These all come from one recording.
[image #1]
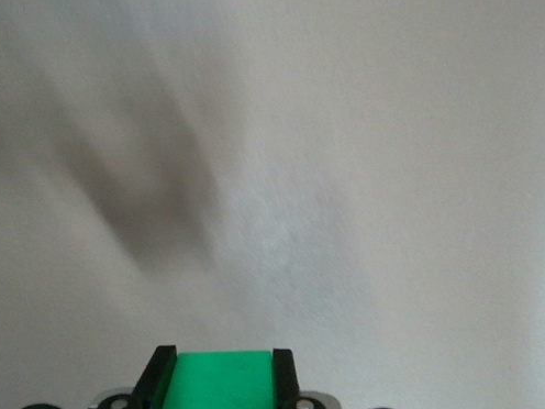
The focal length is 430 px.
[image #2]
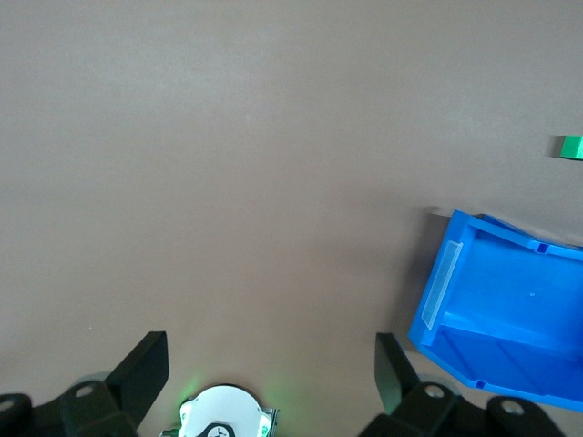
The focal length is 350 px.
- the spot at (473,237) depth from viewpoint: 21.9 in.
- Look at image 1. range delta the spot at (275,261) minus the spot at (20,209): 1.3 in.
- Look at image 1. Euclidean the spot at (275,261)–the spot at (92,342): 4.3 in.
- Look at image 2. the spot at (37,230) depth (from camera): 25.5 in.
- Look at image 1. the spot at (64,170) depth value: 7.3 in.
